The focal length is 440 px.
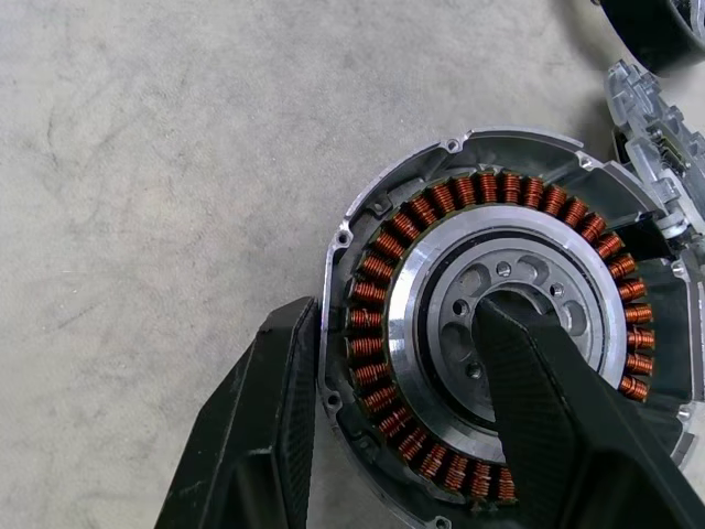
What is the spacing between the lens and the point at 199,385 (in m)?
0.111

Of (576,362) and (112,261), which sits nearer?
(576,362)

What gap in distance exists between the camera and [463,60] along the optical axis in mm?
148

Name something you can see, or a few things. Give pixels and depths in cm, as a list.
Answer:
- motor housing (455, 343): 10.2 cm

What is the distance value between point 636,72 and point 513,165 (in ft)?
0.181

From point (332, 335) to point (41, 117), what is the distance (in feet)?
0.315

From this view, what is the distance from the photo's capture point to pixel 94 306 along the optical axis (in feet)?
0.355

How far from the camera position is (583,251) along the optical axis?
0.108m

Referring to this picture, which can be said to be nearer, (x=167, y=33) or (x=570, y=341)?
(x=570, y=341)

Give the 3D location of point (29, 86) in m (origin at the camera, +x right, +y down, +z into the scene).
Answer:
(-0.085, -0.048, 0.115)

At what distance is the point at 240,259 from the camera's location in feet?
0.389

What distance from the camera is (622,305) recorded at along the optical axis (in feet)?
0.356

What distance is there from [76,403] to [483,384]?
9.7cm

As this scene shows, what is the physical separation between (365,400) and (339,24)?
11.7 cm

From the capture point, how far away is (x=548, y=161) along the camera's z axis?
0.122 meters

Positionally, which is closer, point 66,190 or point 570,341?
point 570,341

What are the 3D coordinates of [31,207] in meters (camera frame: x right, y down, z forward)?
(-0.080, -0.015, 0.109)

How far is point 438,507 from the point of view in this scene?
99 mm
